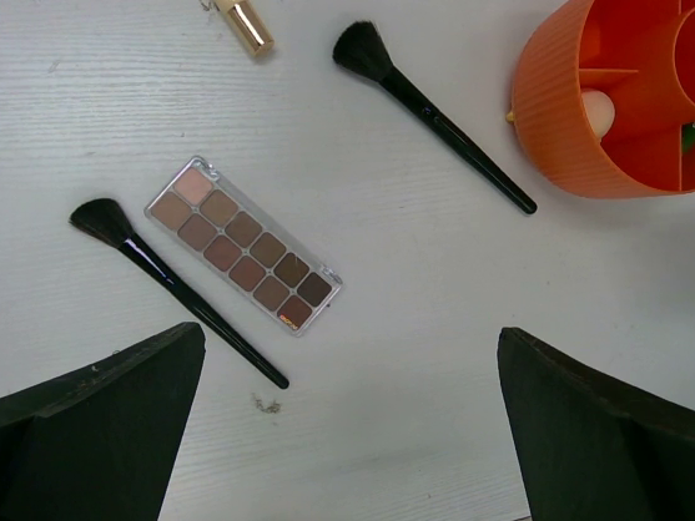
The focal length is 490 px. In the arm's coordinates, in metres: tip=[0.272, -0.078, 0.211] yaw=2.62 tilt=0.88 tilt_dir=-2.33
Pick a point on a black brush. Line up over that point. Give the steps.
Black brush: pixel (361, 52)
Spot straight below the gripper: (280, 293)
Error right in the image ≈ 0.051 m
Error up in the image ≈ 0.161 m
Image right, in the arm's axes = (cos(yaw), sin(yaw)) = (cos(2.62), sin(2.62)) = (-0.867, 0.498)
Image up, in the arm's axes = (-sin(yaw), cos(yaw)) = (-0.498, -0.867)
Move = error right × image right + error up × image up = 0.051 × (-0.867, 0.498) + 0.161 × (-0.498, -0.867) = (-0.124, -0.114) m
Target = tip + move = (0.272, -0.078) + (-0.124, -0.114) = (0.148, -0.192) m
Length of the move = √((-0.124)² + (-0.114)²) = 0.168 m
Lined up to begin with (within 0.02 m)? 0.168 ≥ 0.02, so no
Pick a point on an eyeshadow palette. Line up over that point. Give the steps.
Eyeshadow palette: pixel (200, 208)
Spot straight below the gripper: (280, 293)
Error right in the image ≈ -0.052 m
Error up in the image ≈ 0.055 m
Image right, in the arm's axes = (cos(yaw), sin(yaw)) = (cos(2.62), sin(2.62)) = (-0.867, 0.498)
Image up, in the arm's axes = (-sin(yaw), cos(yaw)) = (-0.498, -0.867)
Move = error right × image right + error up × image up = -0.052 × (-0.867, 0.498) + 0.055 × (-0.498, -0.867) = (0.018, -0.074) m
Target = tip + move = (0.272, -0.078) + (0.018, -0.074) = (0.290, -0.152) m
Length of the move = √(0.018² + (-0.074)²) = 0.076 m
Lined up to begin with (within 0.02 m)? 0.076 ≥ 0.02, so no
